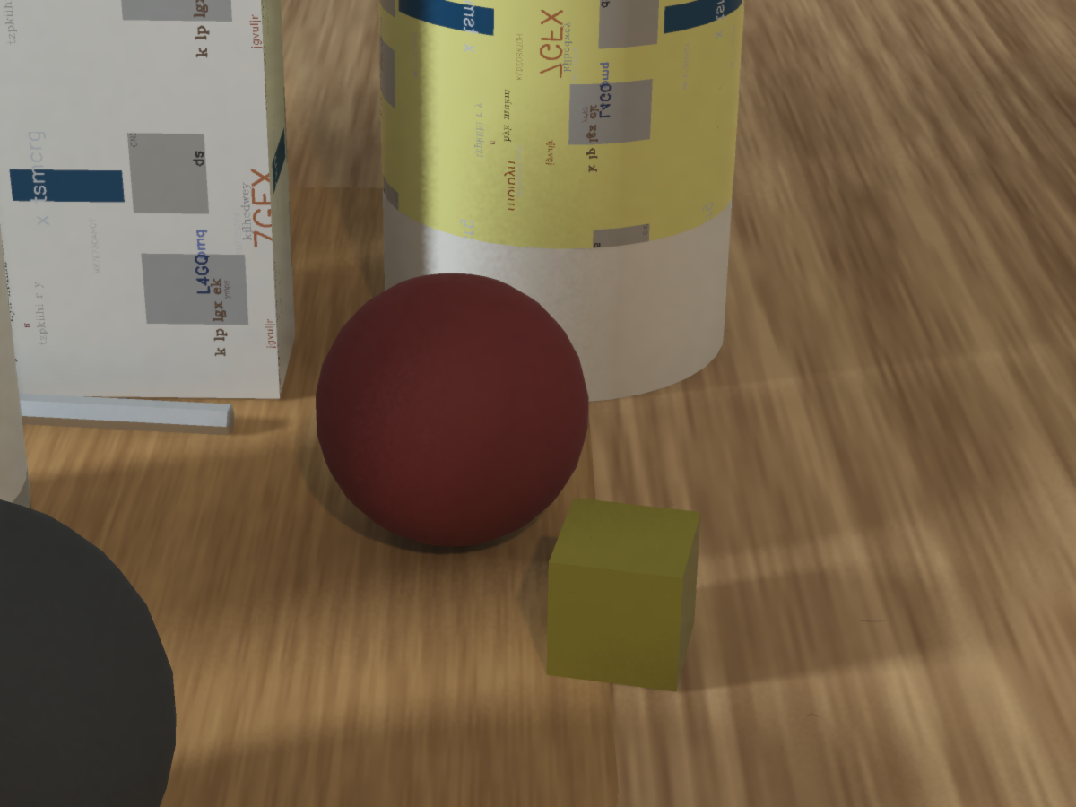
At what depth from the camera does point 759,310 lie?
0.539 metres

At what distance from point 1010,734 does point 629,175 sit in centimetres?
16.1

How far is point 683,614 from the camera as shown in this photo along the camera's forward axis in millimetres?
378

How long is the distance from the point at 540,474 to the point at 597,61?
103mm

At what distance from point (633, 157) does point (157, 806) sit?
0.693ft

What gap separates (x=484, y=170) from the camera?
18.32 inches

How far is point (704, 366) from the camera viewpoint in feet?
1.662

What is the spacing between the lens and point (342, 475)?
40.9cm

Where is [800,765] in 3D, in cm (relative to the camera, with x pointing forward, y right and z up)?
(36.1, 4.7, -6.5)

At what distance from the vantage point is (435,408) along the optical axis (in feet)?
1.289

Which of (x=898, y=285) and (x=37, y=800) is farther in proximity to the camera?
(x=898, y=285)

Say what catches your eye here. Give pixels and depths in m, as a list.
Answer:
- block (622, 594): 0.373 m

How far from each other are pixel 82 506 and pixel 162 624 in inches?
2.08

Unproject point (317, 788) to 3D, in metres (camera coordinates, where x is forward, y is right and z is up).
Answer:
(0.353, -0.038, -0.067)

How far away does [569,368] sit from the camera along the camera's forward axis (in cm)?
40.9

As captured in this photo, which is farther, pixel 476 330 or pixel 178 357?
pixel 178 357

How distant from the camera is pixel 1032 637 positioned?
400 mm

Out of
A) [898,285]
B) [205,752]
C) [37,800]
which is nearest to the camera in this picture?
[37,800]
